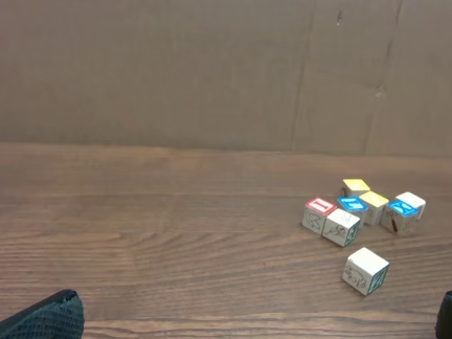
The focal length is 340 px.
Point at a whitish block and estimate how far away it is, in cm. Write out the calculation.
Pixel: (365, 270)
Edge pixels: (348, 258), (382, 283)
Apparent size = √((382 − 348)² + (283 − 258)²) = 42 px
True size ≈ 4.3 cm
Depth = focal length × true size ÷ apparent size = 340 × 4.3 ÷ 42 = 34.8 cm
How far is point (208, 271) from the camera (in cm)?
34.7
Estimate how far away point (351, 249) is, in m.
0.40
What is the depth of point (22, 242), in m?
0.36
